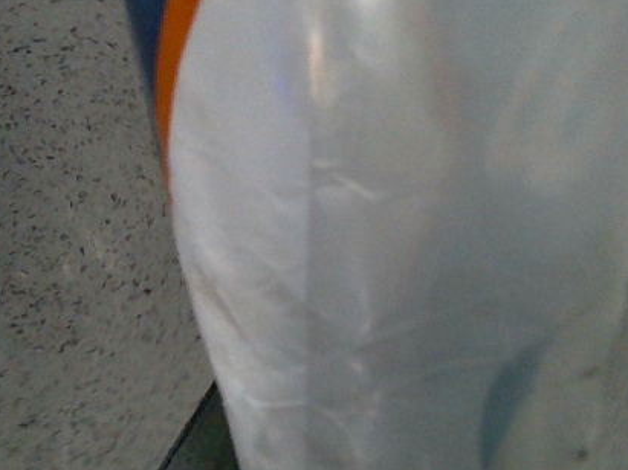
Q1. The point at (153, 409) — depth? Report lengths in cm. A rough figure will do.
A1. ~21 cm.

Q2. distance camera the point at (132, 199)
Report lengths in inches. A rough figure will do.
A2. ~8 in.

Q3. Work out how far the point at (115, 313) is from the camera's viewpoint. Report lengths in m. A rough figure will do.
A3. ~0.21 m.

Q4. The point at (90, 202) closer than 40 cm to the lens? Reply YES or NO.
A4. YES.

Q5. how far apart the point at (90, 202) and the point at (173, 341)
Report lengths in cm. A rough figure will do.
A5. ~6 cm.

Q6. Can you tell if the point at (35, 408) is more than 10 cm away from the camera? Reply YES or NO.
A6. YES.

